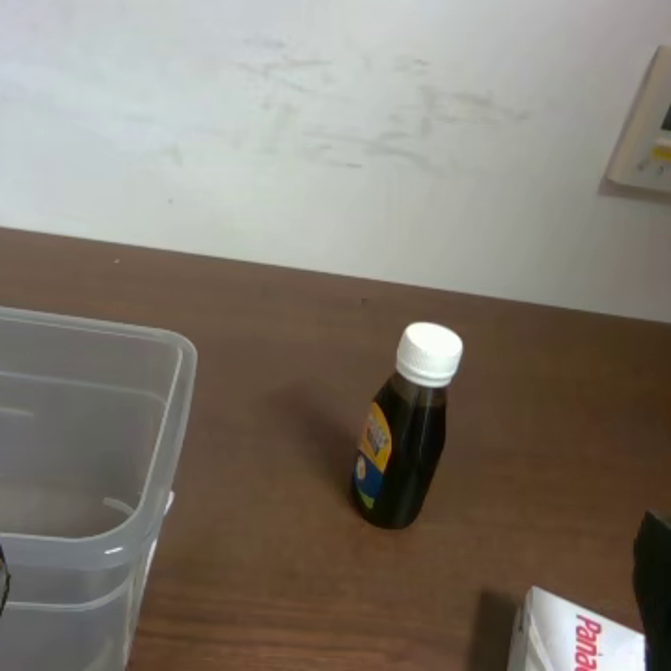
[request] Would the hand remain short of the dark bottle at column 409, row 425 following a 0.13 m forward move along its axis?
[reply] Yes.
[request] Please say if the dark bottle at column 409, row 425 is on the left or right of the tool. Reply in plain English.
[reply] The lateral correction needed for the dark bottle at column 409, row 425 is to the right.
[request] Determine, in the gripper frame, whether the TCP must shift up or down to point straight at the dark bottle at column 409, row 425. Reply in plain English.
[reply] In the gripper frame, pointing straight at the dark bottle at column 409, row 425 requires the gripper to move down.
